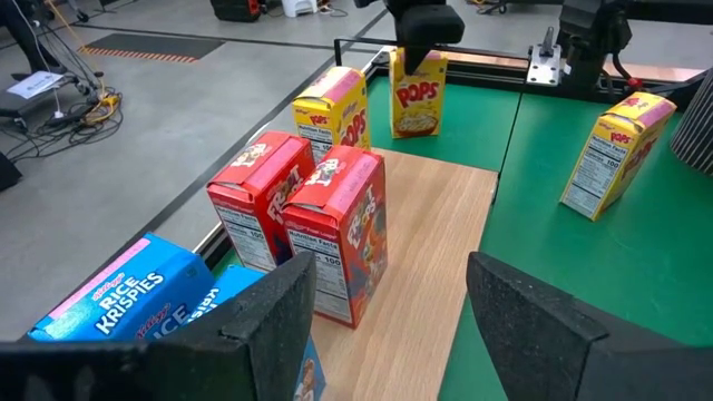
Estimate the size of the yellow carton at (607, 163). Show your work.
Physical size ≈ 13.8 cm
Endpoints: (579, 212), (648, 94)
Apparent size = √((648 - 579)² + (212 - 94)²) = 137 px
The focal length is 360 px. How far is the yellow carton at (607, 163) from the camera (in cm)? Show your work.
Depth = focal length · physical size / apparent size = 360 · 13.8 / 137 = 36.3 cm
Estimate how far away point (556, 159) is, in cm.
49.7
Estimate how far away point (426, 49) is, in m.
0.451
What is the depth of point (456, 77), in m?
0.678
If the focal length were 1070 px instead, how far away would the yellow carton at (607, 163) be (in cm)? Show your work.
Depth = focal length · physical size / apparent size = 1070 · 13.8 / 137 = 107.8 cm
